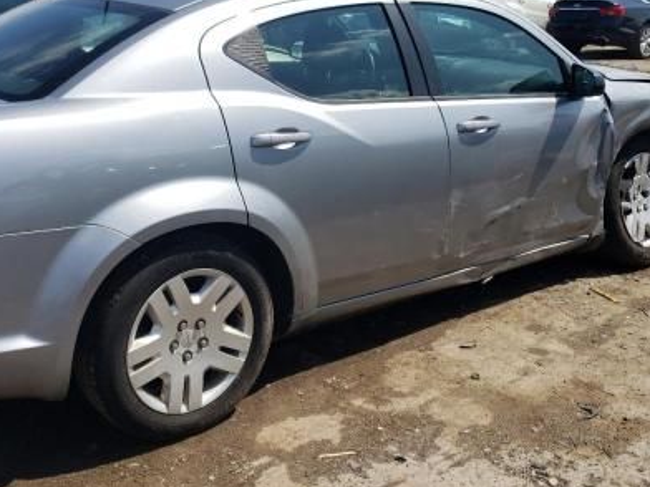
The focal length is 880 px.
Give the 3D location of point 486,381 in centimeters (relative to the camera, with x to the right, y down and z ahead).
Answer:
(65, 56, 366)

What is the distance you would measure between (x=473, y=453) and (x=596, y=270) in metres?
2.13

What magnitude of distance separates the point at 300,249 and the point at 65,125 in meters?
1.00

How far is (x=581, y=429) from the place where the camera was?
332 cm

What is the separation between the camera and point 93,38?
3.06m

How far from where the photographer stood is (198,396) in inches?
121

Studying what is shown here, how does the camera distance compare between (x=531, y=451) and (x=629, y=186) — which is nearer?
(x=531, y=451)

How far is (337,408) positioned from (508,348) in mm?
951

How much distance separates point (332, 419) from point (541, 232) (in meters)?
1.50

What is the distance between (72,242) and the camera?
2.65 m

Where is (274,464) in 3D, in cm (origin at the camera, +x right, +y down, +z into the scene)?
(-17, 75, 302)

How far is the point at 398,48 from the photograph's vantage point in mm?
3617

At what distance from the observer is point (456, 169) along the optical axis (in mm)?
3689

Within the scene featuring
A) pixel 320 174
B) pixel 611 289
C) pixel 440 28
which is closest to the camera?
pixel 320 174

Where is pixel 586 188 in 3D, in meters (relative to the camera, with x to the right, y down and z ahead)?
(1.26, -0.27, 4.36)

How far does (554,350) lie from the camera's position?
397 cm

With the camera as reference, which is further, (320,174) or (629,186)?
(629,186)

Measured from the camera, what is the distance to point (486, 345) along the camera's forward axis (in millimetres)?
3985

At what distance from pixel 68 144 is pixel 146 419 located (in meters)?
0.97

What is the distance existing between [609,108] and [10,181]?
3041mm

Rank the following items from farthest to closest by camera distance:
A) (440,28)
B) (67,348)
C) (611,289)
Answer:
1. (611,289)
2. (440,28)
3. (67,348)

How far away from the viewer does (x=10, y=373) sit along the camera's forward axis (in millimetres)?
2659
